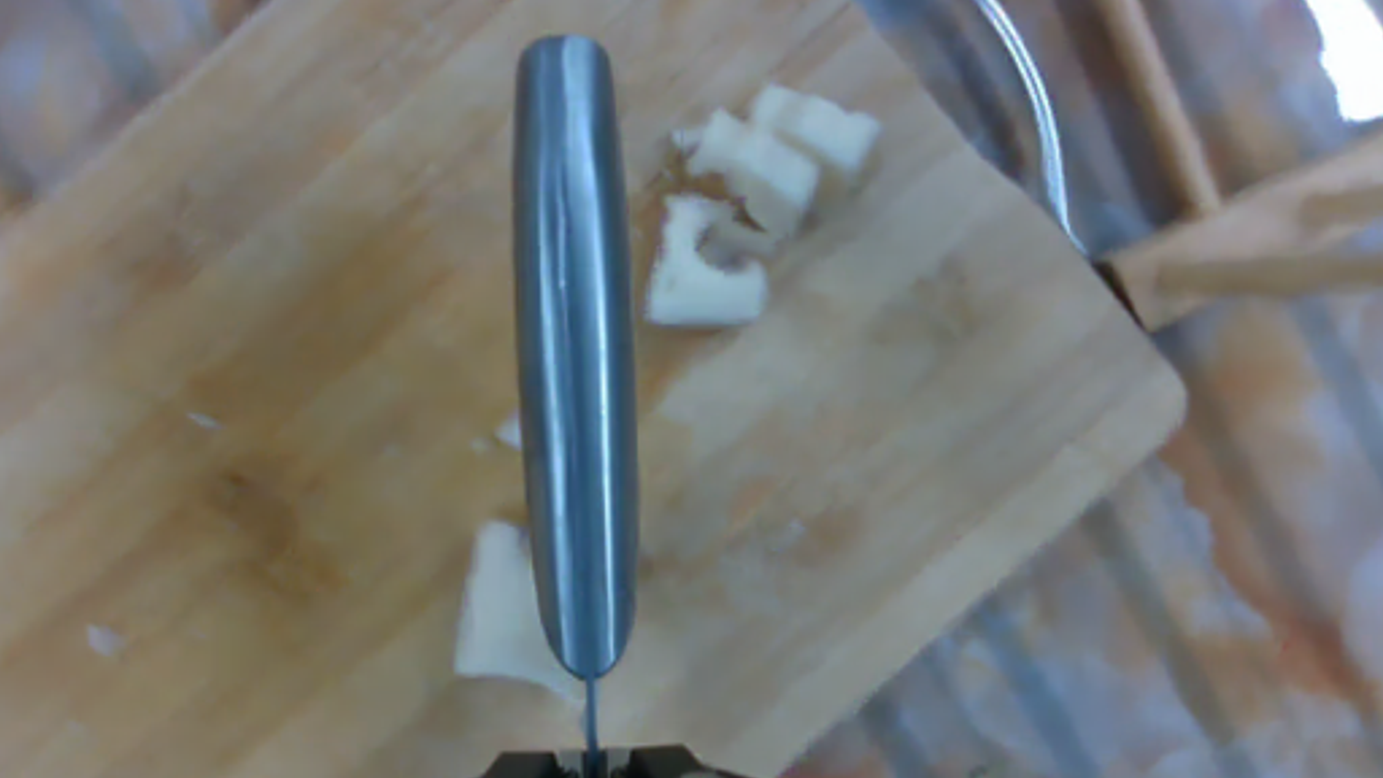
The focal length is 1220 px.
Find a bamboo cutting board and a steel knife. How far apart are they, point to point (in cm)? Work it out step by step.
Bamboo cutting board: at (139, 487), depth ≈ 30.8 cm
Steel knife: at (576, 349), depth ≈ 16.1 cm
Difference across the image ≈ 11.6 cm
Depth difference = 30.8 - 16.1 = 14.7 cm
Distance = sqrt(difference across the image^2 + depth difference^2) = sqrt(11.6^2 + 14.7^2) = 18.7 cm
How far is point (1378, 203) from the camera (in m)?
0.337
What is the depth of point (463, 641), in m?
0.317
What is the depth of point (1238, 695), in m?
0.353
